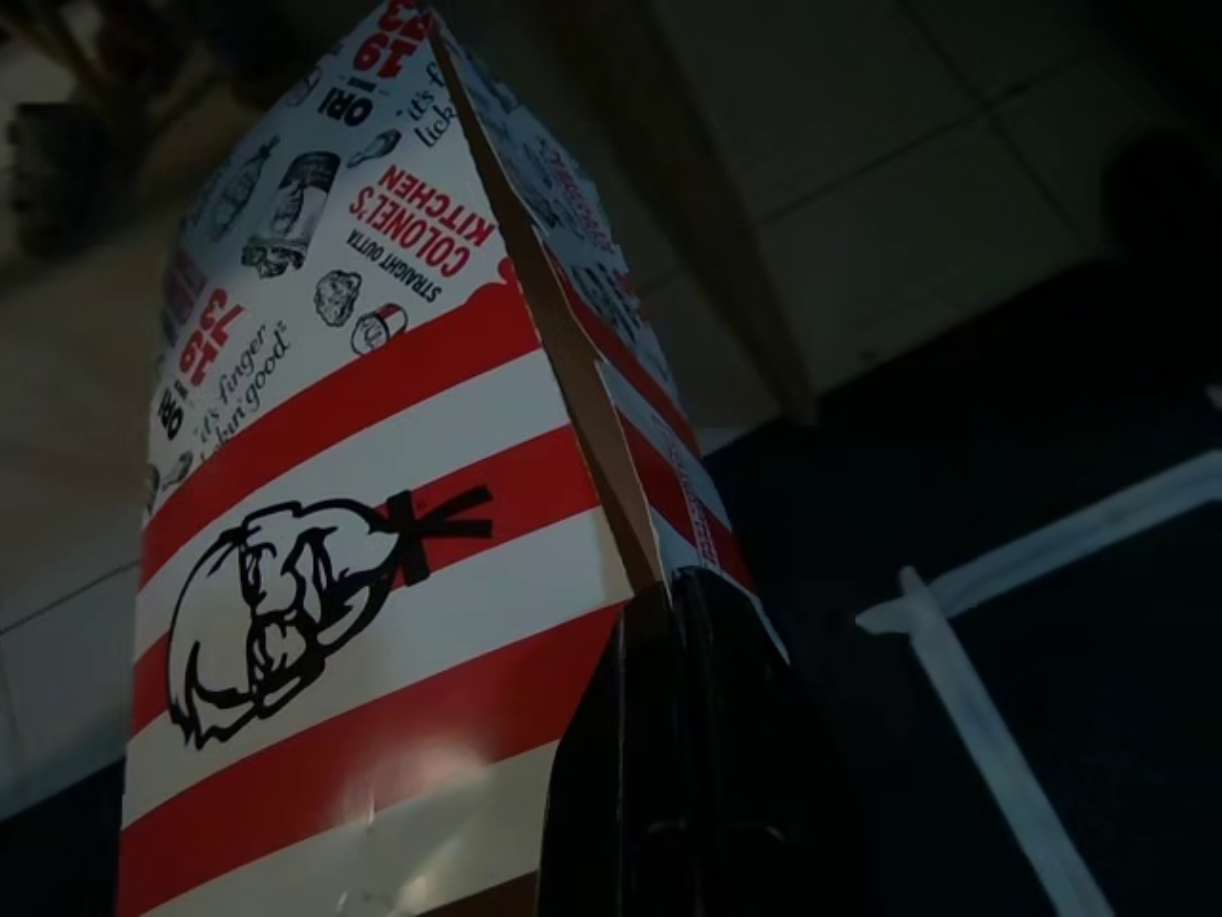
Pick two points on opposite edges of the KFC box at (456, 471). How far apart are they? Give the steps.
Physical size ≈ 12.7 cm
Edge pixels: (150, 450), (714, 489)
Apparent size = √((714 - 150)² + (489 - 450)²) = 565 px
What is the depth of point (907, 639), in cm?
56.5
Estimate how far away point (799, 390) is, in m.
0.55
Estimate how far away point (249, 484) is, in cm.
15.0
